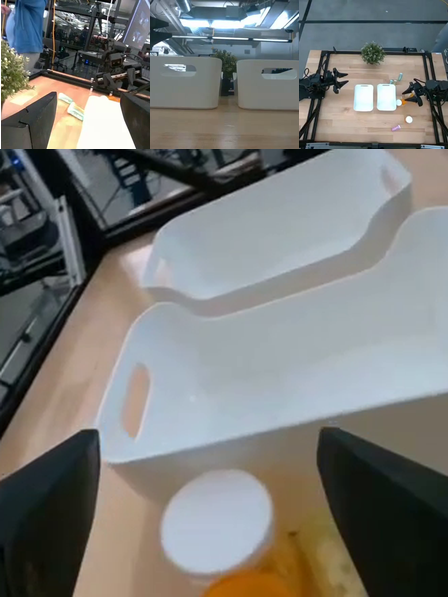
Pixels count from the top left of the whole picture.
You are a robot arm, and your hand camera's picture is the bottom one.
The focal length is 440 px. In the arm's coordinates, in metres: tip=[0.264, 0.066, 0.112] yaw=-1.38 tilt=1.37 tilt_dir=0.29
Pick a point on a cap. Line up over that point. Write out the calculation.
Cap: pixel (215, 519)
Where the gripper would land: (299, 585)
Error right in the image ≈ -0.025 m
Error up in the image ≈ 0.030 m
Image right, in the arm's axes = (cos(yaw), sin(yaw)) = (cos(-1.38), sin(-1.38)) = (0.190, -0.982)
Image up, in the arm's axes = (-sin(yaw), cos(yaw)) = (0.982, 0.190)
Move = error right × image right + error up × image up = -0.025 × (0.190, -0.982) + 0.030 × (0.982, 0.190) = (0.025, 0.030) m
Target = tip + move = (0.264, 0.066) + (0.025, 0.030) = (0.289, 0.096) m
Distance to move = √(0.025² + 0.030²) = 0.039 m
Lined up already (within 0.02 m)? 0.039 ≥ 0.02, so no
